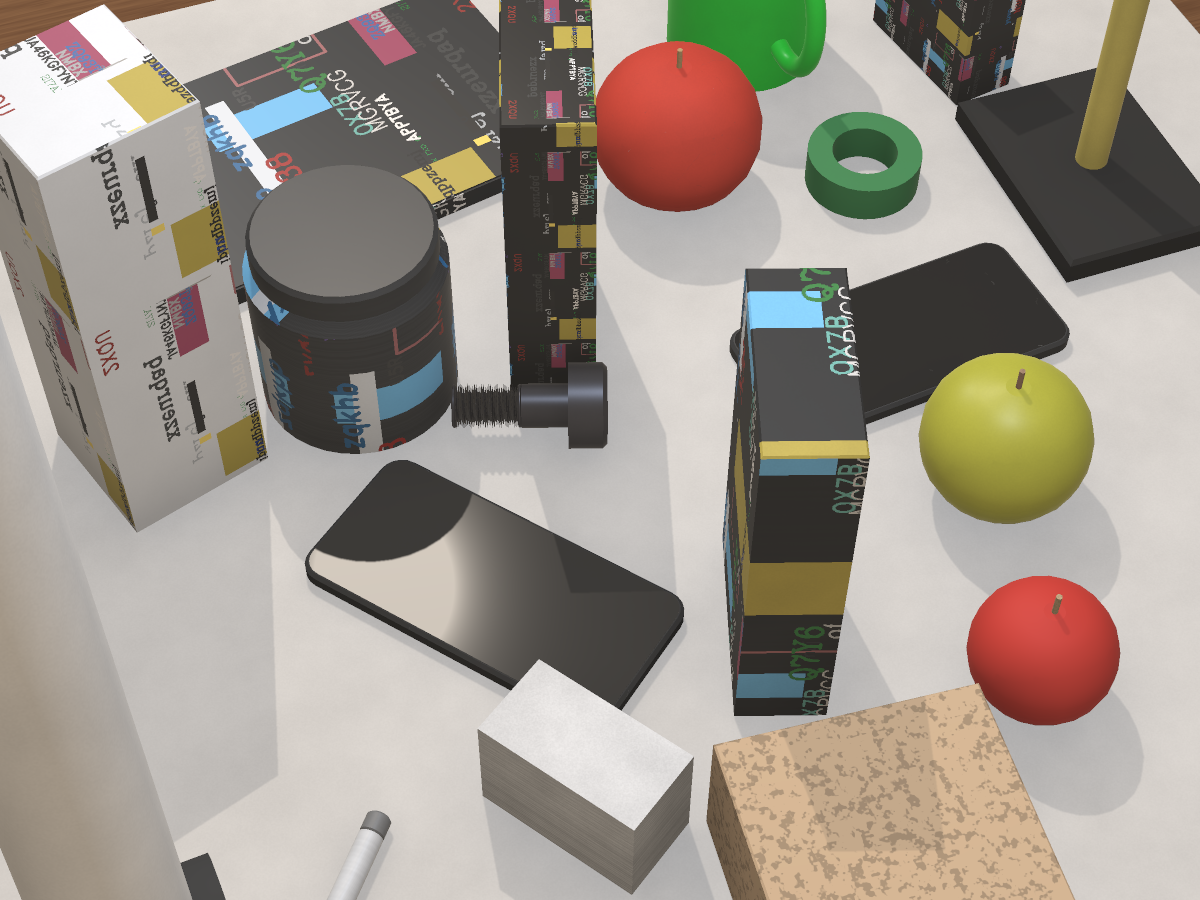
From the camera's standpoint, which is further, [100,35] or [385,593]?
[385,593]

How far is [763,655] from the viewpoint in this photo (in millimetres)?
814

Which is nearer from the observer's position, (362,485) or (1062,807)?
(1062,807)

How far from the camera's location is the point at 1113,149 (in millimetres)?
1034

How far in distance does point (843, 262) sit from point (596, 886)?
0.348 m

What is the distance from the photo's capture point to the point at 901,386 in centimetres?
94.8

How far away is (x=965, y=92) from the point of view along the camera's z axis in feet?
3.513

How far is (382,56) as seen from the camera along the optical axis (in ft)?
3.545

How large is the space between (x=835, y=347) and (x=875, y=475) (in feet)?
0.618

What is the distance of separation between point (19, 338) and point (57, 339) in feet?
0.467

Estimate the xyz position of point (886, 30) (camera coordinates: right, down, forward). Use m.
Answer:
(0.151, -0.221, 1.107)

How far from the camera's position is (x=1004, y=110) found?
105.2cm

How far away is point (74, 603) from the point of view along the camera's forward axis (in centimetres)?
48.5

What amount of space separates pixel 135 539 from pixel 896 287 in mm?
366

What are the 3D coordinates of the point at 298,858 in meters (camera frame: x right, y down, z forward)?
(-0.116, 0.157, 0.809)

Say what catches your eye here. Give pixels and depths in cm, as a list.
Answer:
- box [792, 488]: 73.1 cm

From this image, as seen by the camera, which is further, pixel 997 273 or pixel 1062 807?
pixel 997 273

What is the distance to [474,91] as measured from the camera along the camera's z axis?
1064mm
